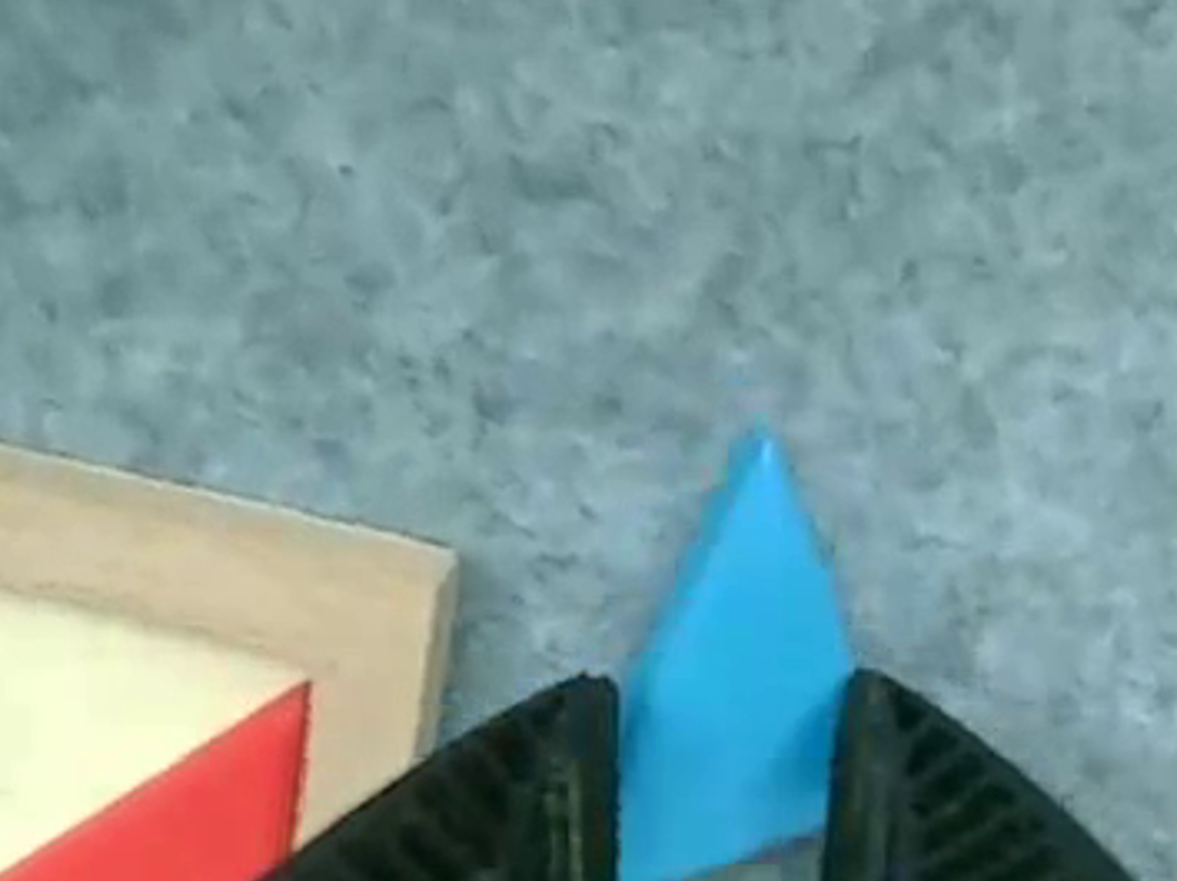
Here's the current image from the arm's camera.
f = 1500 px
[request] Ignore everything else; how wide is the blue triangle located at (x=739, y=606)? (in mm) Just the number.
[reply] 17
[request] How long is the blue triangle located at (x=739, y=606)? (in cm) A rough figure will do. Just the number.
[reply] 4
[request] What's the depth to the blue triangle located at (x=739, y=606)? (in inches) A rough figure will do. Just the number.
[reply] 5
